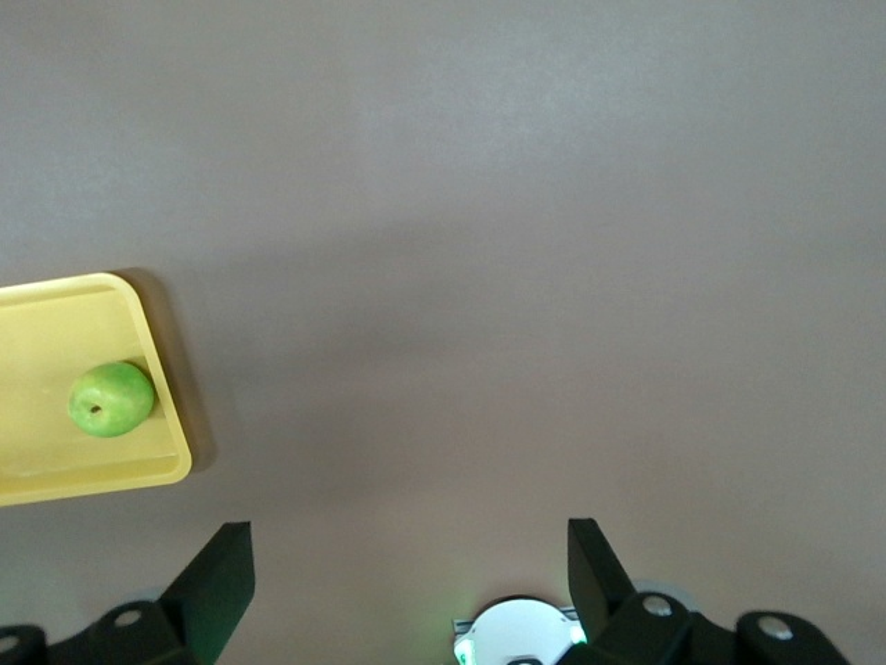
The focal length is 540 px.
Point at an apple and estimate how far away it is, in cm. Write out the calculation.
Location: (111, 399)
Edge pixels: (87, 371), (135, 429)
Apparent size = √((135 - 87)² + (429 - 371)²) = 75 px
Physical size ≈ 7.9 cm
Depth = focal length × physical size / apparent size = 540 × 7.9 / 75 = 56.9 cm
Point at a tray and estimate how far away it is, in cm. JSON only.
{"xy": [57, 348], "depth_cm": 62.3}
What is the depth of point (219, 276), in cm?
60.1
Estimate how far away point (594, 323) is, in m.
0.612
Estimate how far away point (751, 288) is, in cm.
59.6
